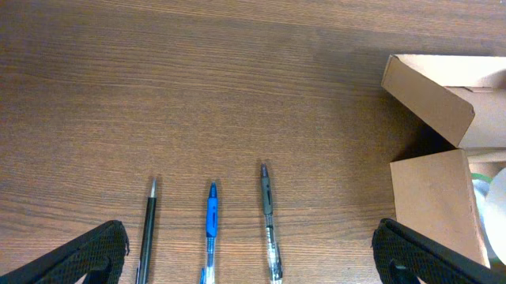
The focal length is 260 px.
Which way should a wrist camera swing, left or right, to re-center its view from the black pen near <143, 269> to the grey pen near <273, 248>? Right.
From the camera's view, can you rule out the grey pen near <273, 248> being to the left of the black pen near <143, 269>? Yes.
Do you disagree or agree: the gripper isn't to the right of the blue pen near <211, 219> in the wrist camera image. Disagree.
